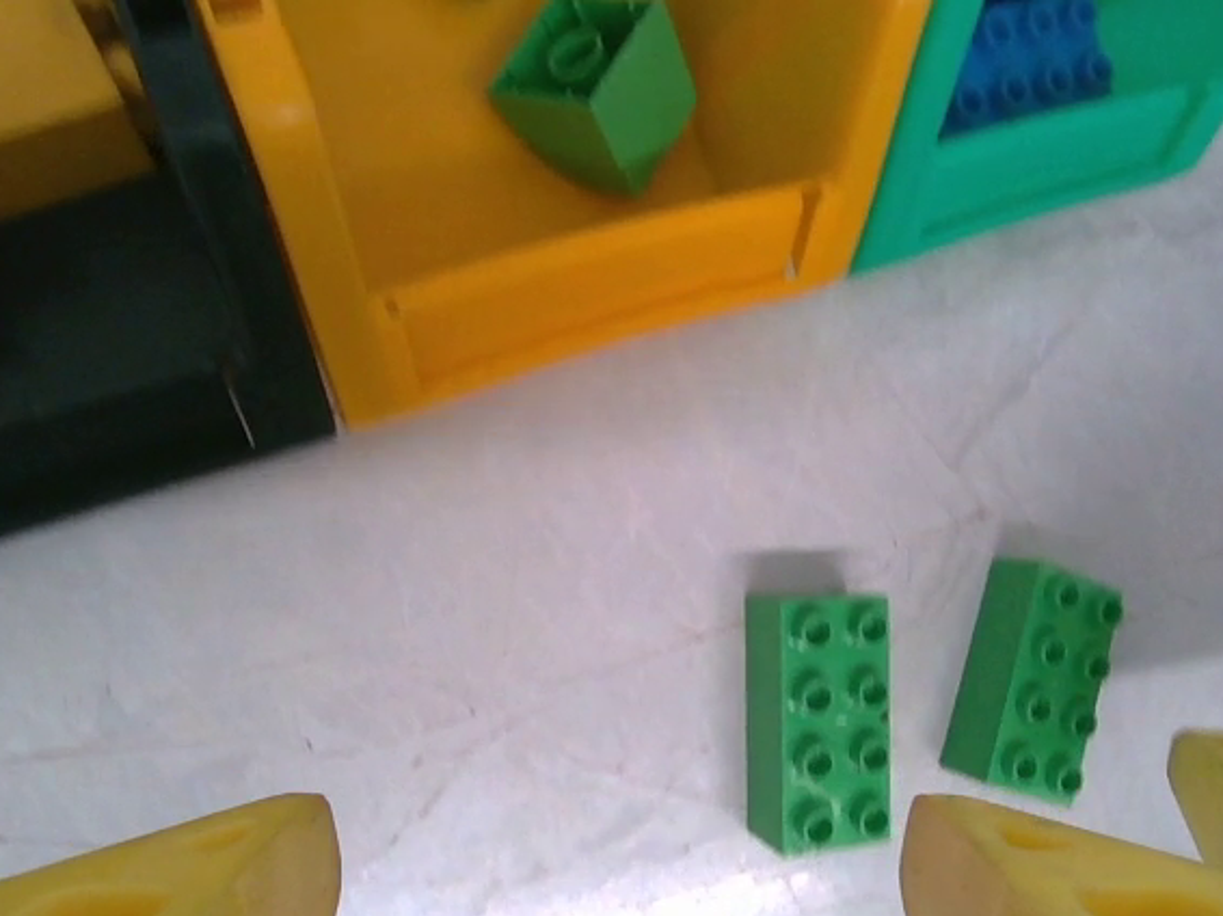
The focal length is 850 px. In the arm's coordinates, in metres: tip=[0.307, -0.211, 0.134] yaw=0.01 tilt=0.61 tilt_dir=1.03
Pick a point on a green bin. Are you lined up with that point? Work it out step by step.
Green bin: at (1027, 52)
Going straight down, the gripper lands at: (450, 696)
Error right in the image ≈ 0.150 m
Error up in the image ≈ 0.169 m
Image right, in the arm's axes = (cos(yaw), sin(yaw)) = (cos(0.01), sin(0.01)) = (1.000, 0.010)
Image up, in the arm's axes = (-sin(yaw), cos(yaw)) = (-0.010, 1.000)
Move = error right × image right + error up × image up = 0.150 × (1.000, 0.010) + 0.169 × (-0.010, 1.000) = (0.148, 0.171) m
Goal = tip + move = (0.307, -0.211) + (0.148, 0.171) = (0.455, -0.040) m
Distance to move = √(0.148² + 0.171²) = 0.226 m
Lined up (within 0.02 m)? 0.226 ≥ 0.02, so no
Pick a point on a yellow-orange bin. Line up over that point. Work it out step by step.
Yellow-orange bin: at (606, 286)
Going straight down, the gripper lands at: (450, 696)
Error right in the image ≈ 0.024 m
Error up in the image ≈ 0.087 m
Image right, in the arm's axes = (cos(yaw), sin(yaw)) = (cos(0.01), sin(0.01)) = (1.000, 0.010)
Image up, in the arm's axes = (-sin(yaw), cos(yaw)) = (-0.010, 1.000)
Move = error right × image right + error up × image up = 0.024 × (1.000, 0.010) + 0.087 × (-0.010, 1.000) = (0.023, 0.087) m
Goal = tip + move = (0.307, -0.211) + (0.023, 0.087) = (0.330, -0.124) m
Distance to move = √(0.023² + 0.087²) = 0.090 m
Lined up before the move (within 0.02 m)? 0.090 ≥ 0.02, so no
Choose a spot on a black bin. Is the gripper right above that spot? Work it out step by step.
Black bin: at (87, 325)
Going straight down, the gripper lands at: (450, 696)
Error right in the image ≈ -0.076 m
Error up in the image ≈ 0.082 m
Image right, in the arm's axes = (cos(yaw), sin(yaw)) = (cos(0.01), sin(0.01)) = (1.000, 0.010)
Image up, in the arm's axes = (-sin(yaw), cos(yaw)) = (-0.010, 1.000)
Move = error right × image right + error up × image up = -0.076 × (1.000, 0.010) + 0.082 × (-0.010, 1.000) = (-0.077, 0.081) m
Goal = tip + move = (0.307, -0.211) + (-0.077, 0.081) = (0.230, -0.130) m
Distance to move = √((-0.077)² + 0.081²) = 0.112 m
Lined up (within 0.02 m)? 0.112 ≥ 0.02, so no
